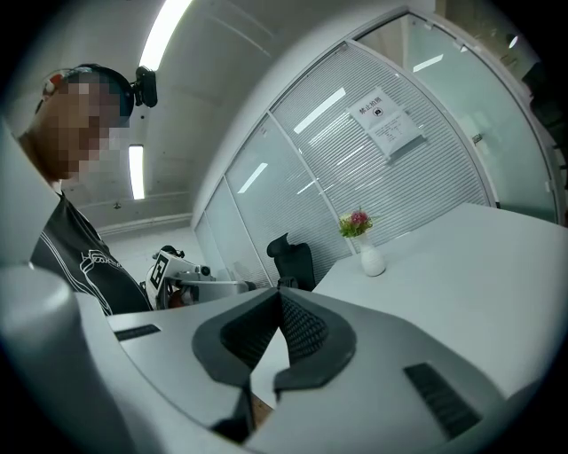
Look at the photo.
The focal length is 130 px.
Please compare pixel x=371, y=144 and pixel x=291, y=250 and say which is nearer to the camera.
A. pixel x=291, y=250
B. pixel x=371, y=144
B
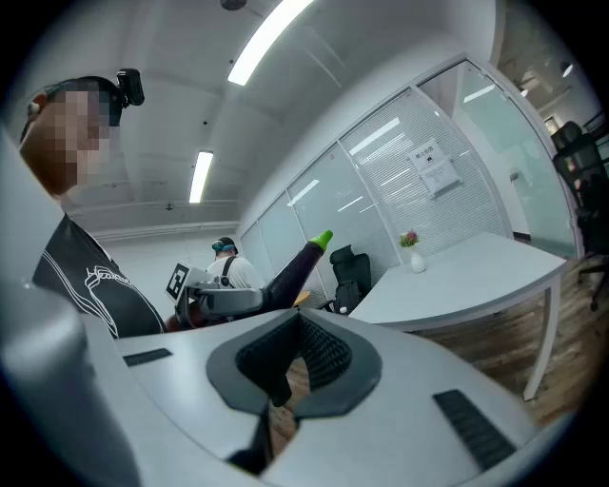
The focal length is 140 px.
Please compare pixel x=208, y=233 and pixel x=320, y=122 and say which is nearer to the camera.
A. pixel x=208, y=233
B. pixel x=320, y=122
B
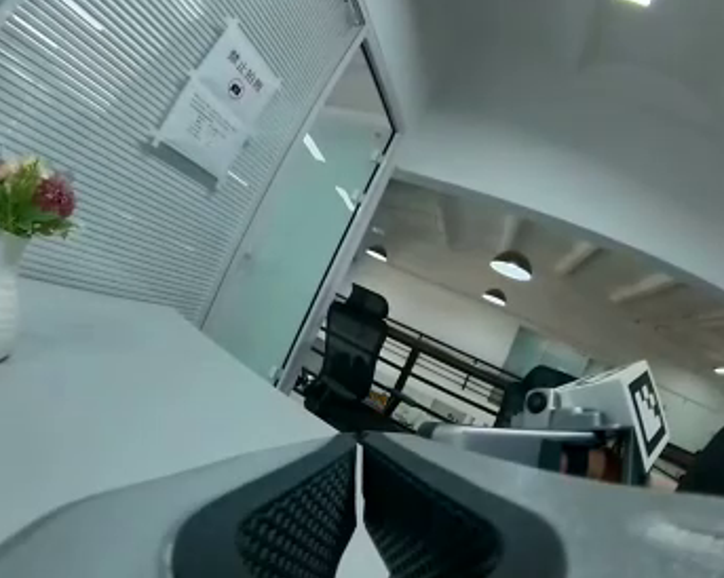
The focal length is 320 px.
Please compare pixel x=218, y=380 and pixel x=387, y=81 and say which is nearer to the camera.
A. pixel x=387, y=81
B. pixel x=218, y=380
B
